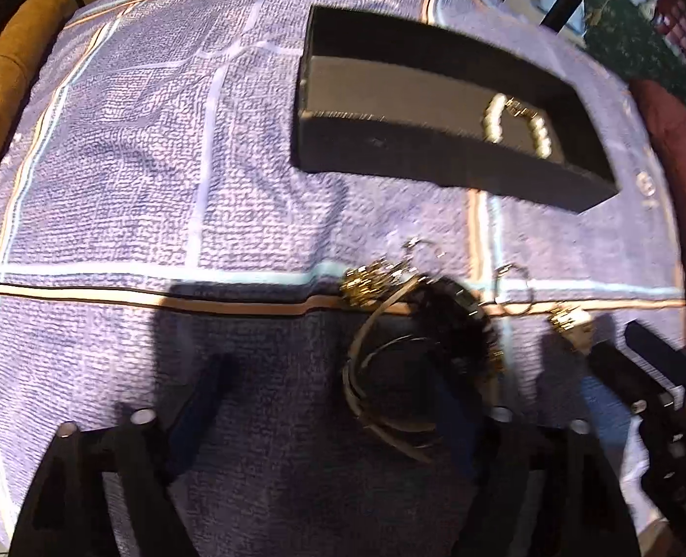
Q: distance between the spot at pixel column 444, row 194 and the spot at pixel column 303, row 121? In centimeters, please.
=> 8.4
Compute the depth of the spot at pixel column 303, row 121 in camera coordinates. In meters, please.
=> 0.101
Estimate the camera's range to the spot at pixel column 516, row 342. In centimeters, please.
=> 13.6
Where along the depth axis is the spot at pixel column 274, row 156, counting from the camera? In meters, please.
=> 0.135
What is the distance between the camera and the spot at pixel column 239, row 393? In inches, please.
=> 4.3
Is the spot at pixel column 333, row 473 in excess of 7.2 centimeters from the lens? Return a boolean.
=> True
